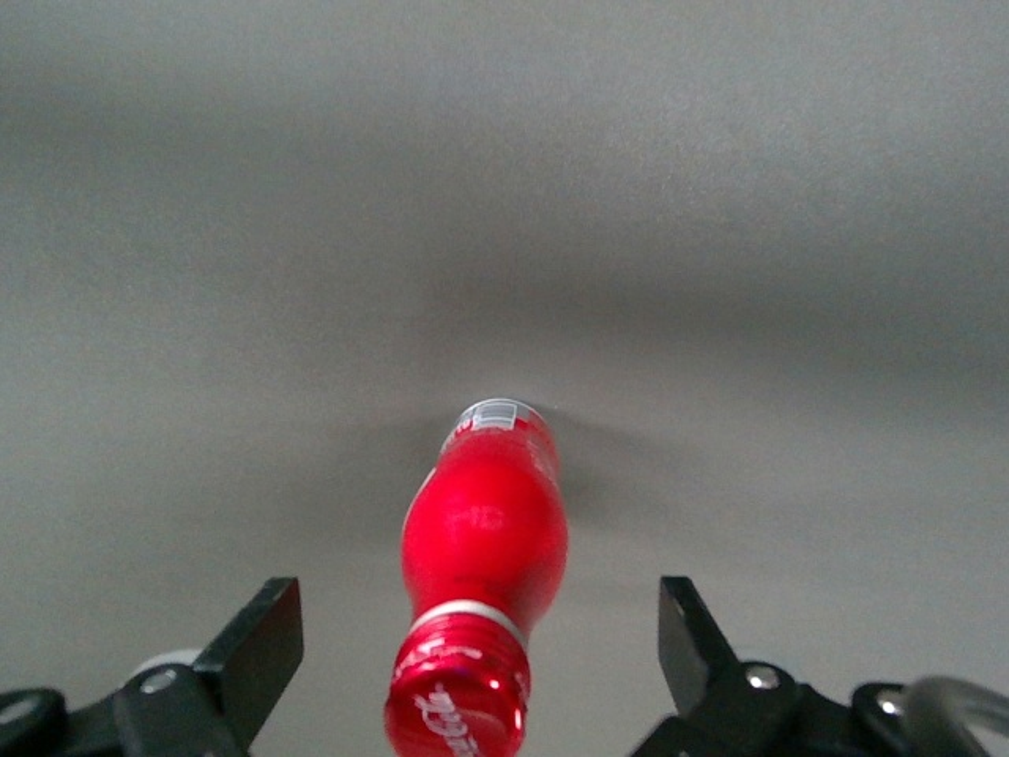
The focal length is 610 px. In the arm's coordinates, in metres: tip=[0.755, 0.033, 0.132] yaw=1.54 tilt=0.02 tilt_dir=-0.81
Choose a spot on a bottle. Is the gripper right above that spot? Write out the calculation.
Bottle: at (481, 544)
Spot straight below the gripper: (473, 588)
Gap right in the image ≈ 0.003 m
Gap up in the image ≈ 0.014 m
Image right, in the arm's axes = (cos(yaw), sin(yaw)) = (cos(1.54), sin(1.54)) = (0.031, 1.000)
Image up, in the arm's axes = (-sin(yaw), cos(yaw)) = (-1.000, 0.031)
Move = gap right × image right + gap up × image up = 0.003 × (0.031, 1.000) + 0.014 × (-1.000, 0.031) = (-0.014, 0.003) m
New position = tip + move = (0.755, 0.033) + (-0.014, 0.003) = (0.741, 0.036) m
Length of the move = √((-0.014)² + 0.003²) = 0.014 m
Lined up (within 0.02 m)? 0.014 < 0.02, so yes
